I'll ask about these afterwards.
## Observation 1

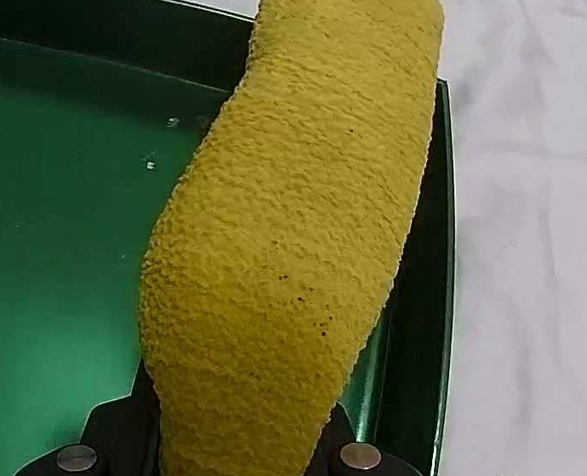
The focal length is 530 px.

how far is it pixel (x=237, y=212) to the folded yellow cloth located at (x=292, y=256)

1.0 centimeters.

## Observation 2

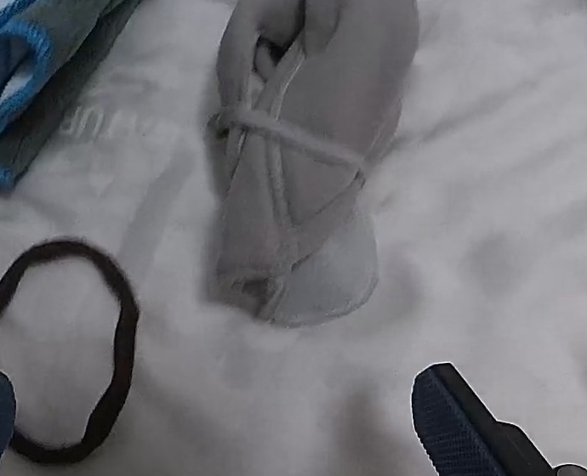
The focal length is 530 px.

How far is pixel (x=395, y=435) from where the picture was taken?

15.0 centimeters.

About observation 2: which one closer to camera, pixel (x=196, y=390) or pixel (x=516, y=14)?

Pixel (x=196, y=390).

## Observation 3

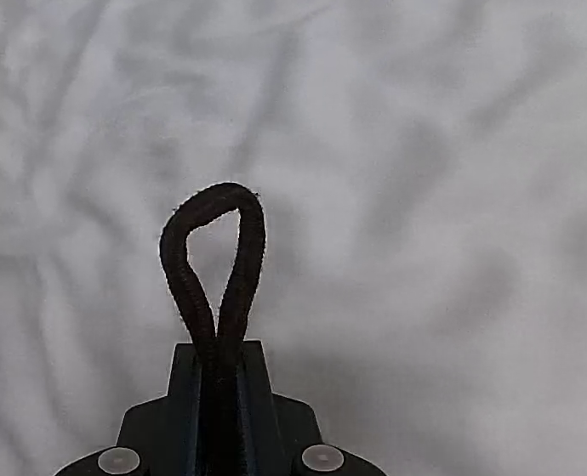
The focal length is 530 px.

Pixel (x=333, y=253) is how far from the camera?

18.0 centimeters.

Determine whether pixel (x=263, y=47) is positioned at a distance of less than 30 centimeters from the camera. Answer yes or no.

Yes.

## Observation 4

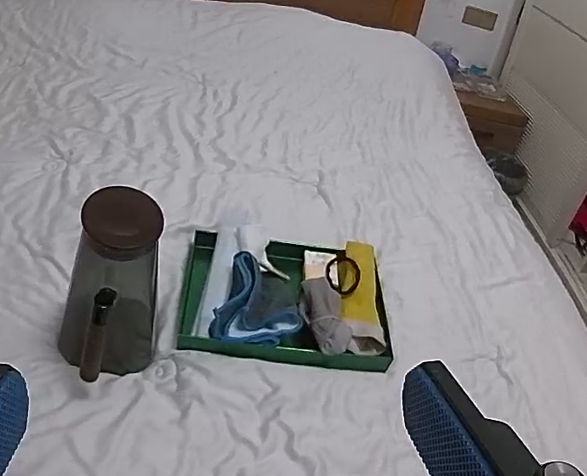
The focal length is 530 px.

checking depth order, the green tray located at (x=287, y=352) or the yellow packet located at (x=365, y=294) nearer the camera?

The green tray.

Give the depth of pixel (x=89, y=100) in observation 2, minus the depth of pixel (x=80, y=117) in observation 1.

2.7 centimeters.

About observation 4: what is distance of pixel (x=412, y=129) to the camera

128.0 centimeters.

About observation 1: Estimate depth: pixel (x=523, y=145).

21.2 centimeters.

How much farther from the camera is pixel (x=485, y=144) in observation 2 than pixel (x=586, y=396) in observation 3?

3.7 centimeters.

